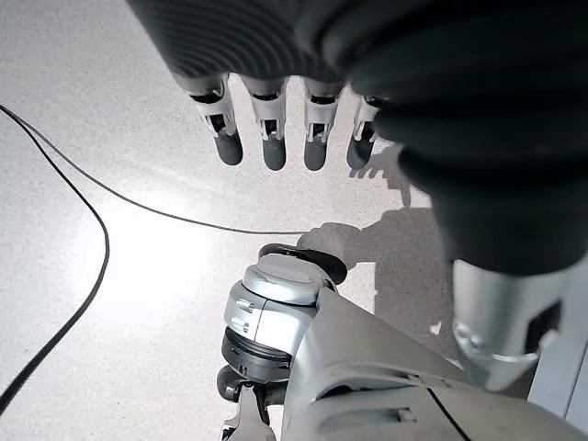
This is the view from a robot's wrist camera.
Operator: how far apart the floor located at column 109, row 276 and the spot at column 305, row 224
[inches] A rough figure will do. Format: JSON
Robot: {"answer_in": 16}
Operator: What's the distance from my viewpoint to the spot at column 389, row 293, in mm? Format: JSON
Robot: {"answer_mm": 637}
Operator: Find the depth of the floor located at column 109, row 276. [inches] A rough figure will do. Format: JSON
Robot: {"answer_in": 22}
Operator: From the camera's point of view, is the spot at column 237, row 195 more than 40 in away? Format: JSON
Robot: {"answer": false}
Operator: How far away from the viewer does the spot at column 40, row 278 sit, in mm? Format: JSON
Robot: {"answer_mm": 561}
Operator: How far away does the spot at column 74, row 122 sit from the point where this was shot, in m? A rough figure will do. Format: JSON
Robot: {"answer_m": 0.57}
